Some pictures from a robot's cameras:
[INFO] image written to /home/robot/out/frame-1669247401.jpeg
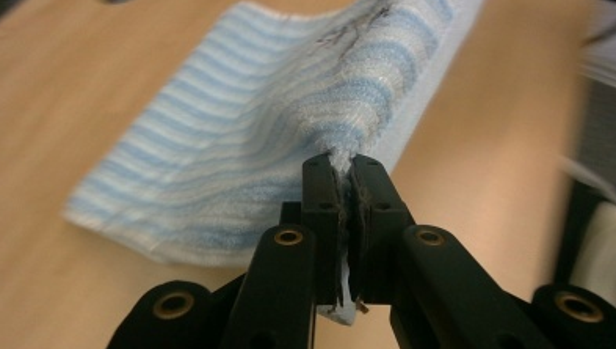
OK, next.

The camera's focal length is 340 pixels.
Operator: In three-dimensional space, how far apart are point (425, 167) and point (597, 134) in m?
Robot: 1.119 meters
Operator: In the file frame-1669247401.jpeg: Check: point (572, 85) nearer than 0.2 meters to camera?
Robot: No
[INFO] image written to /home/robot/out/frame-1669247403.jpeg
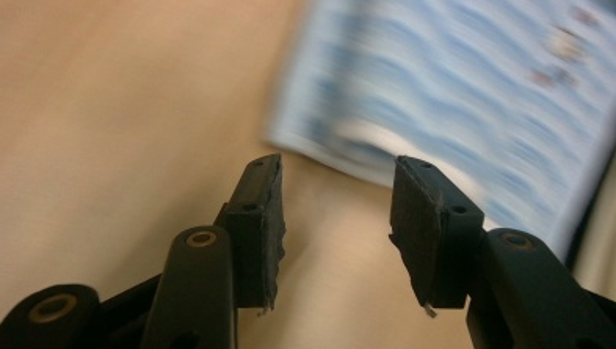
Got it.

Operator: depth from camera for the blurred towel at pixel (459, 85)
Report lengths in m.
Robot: 0.182 meters
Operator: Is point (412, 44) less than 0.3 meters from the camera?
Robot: Yes
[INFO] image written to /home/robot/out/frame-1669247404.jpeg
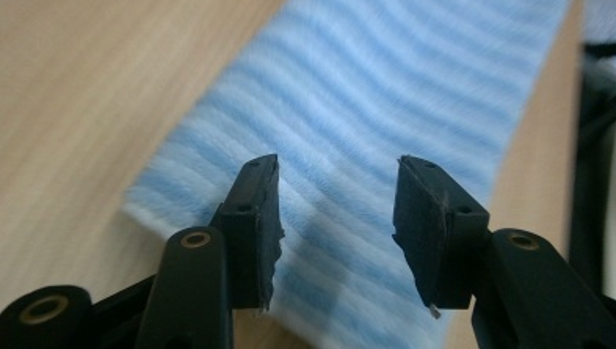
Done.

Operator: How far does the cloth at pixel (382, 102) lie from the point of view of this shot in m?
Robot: 0.173 meters
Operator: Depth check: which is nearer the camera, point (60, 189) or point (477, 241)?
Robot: Point (477, 241)
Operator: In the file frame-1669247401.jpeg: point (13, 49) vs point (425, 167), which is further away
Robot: Point (13, 49)
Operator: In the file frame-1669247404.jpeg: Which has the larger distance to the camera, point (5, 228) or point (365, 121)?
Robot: Point (365, 121)
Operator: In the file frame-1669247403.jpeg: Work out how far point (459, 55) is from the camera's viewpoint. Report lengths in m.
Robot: 0.186 meters
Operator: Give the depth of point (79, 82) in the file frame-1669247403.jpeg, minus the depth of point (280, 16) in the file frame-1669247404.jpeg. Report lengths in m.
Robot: -0.032 meters
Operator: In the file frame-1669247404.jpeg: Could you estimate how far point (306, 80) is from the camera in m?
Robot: 0.160 meters
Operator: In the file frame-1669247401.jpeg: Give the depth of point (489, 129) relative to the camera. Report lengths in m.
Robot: 0.326 meters
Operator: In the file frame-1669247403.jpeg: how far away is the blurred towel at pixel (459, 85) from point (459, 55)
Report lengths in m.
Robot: 0.018 meters
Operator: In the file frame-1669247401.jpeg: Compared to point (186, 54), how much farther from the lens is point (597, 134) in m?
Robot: 0.709 meters
